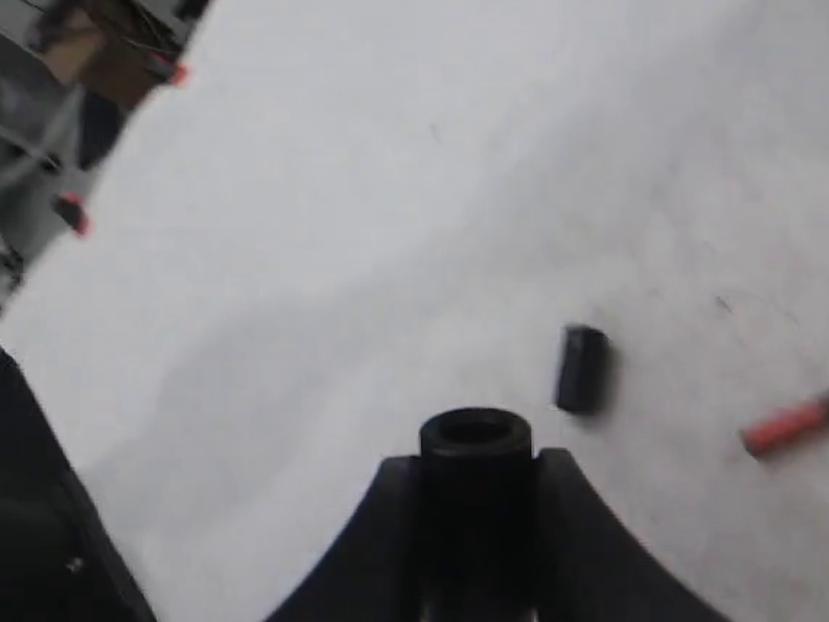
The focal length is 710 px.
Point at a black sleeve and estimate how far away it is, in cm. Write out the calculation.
Pixel: (475, 516)
Endpoints: (427, 531), (533, 527)
Apparent size = √((533 − 427)² + (531 − 527)²) = 106 px
Physical size ≈ 1.6 cm
Depth = focal length × physical size / apparent size = 710 × 1.6 / 106 = 10.7 cm
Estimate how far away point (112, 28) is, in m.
2.52
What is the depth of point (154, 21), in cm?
262.6
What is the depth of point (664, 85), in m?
0.34
